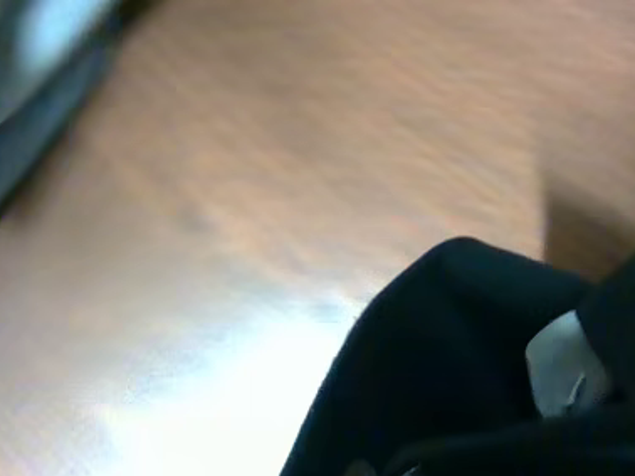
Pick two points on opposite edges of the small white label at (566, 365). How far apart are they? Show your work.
Physical size ≈ 2.5 cm
Edge pixels: (531, 385), (593, 352)
Size in pixels = √((593 - 531)² + (385 - 352)²) = 70 px
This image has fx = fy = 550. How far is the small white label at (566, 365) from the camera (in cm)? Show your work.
Depth = focal length · physical size / size in pixels = 550 · 2.5 / 70 = 19.6 cm
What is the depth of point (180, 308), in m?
0.258
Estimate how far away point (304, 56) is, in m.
0.242
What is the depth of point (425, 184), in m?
0.229
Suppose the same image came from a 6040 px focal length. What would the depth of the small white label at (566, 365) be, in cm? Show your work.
Depth = focal length · physical size / size in pixels = 6040 · 2.5 / 70 = 215.7 cm
